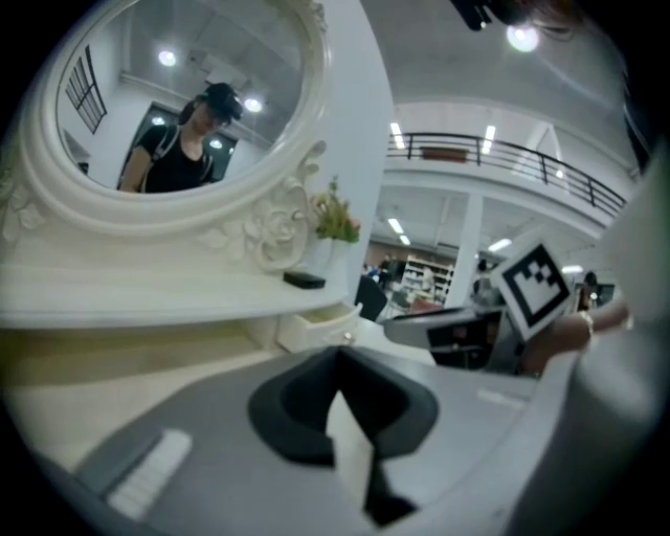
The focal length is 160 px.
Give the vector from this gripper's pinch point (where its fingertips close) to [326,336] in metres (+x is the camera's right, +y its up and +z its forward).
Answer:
(-0.022, -0.036, 0.087)

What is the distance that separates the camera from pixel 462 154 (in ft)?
6.629

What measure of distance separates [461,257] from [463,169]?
1409 mm

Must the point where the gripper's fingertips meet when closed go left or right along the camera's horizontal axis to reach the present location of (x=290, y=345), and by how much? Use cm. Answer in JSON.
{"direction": "left", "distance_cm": 7.0}

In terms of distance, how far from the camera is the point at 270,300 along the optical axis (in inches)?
7.33

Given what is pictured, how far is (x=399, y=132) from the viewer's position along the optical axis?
2610mm

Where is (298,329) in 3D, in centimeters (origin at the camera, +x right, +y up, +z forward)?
(-4.8, -7.7, 19.0)

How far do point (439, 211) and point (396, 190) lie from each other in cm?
128.9

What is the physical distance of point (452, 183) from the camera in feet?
6.554

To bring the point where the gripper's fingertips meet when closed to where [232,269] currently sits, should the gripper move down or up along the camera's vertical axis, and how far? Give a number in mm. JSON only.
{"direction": "up", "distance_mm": 51}

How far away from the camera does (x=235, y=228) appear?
225 millimetres

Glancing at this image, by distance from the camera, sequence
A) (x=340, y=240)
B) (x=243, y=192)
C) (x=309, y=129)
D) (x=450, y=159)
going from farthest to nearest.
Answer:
1. (x=450, y=159)
2. (x=340, y=240)
3. (x=309, y=129)
4. (x=243, y=192)

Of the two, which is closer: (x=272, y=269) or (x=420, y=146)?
(x=272, y=269)

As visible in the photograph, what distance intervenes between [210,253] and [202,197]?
0.084 meters

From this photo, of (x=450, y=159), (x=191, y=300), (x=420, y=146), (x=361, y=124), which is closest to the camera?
(x=191, y=300)

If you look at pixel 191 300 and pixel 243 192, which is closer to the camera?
pixel 191 300

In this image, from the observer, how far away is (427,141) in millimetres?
2316

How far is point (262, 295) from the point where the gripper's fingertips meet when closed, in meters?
0.137

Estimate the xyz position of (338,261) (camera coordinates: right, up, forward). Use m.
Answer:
(0.005, 0.018, 0.411)

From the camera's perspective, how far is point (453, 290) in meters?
2.060

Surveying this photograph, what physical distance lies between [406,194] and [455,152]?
1.249 meters

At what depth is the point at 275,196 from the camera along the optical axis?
266mm

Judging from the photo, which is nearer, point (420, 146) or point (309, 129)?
point (309, 129)

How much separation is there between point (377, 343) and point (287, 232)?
29.4 cm

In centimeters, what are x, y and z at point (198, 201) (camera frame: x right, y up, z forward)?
(-18.1, 8.7, 15.9)

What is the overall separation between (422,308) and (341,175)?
9.029 feet

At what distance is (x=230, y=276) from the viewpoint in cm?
23.0
